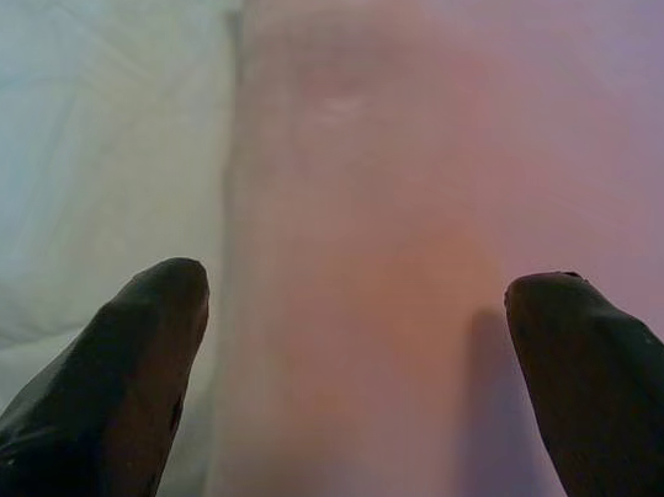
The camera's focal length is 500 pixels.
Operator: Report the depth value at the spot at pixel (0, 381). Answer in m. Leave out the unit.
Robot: 0.231
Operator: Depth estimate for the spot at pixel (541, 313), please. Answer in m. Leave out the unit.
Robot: 0.090
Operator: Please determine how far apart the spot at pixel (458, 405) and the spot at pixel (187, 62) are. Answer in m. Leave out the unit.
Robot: 0.268
